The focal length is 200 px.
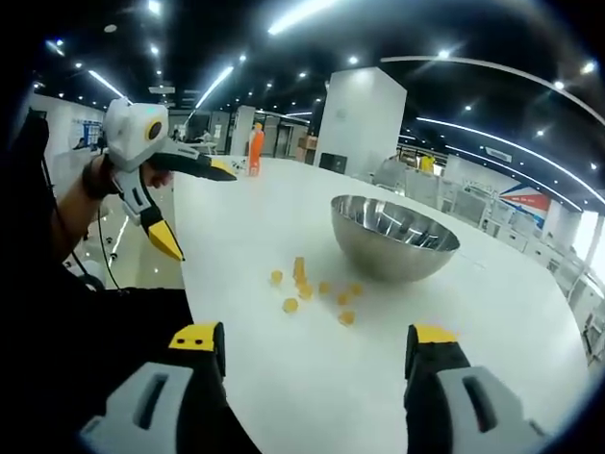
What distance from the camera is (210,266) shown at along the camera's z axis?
243mm

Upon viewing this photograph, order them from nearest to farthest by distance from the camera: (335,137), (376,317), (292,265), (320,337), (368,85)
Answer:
1. (320,337)
2. (376,317)
3. (292,265)
4. (368,85)
5. (335,137)

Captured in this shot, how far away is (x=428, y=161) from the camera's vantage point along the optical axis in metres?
2.135

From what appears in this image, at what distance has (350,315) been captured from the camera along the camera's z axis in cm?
20.4

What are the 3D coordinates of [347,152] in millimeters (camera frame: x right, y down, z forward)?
(705, -1184, 3008)

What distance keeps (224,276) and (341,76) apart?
12.680 feet

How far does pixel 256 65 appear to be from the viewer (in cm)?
325.4

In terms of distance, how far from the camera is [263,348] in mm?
151

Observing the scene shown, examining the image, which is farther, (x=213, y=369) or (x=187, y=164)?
(x=187, y=164)

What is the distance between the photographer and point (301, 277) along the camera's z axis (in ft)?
0.844

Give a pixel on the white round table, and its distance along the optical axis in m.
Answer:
[314,372], 0.135 m

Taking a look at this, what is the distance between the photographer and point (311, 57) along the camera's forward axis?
8.961ft

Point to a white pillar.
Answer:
[356,122]

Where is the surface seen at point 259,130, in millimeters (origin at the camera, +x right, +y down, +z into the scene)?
(-187, -409, 779)

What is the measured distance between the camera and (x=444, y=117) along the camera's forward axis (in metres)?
3.450

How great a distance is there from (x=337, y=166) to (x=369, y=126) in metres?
0.855

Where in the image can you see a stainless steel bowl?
(393, 238)

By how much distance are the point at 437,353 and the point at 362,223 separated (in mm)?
280

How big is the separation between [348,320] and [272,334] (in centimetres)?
8.2

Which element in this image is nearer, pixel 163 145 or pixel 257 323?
pixel 257 323
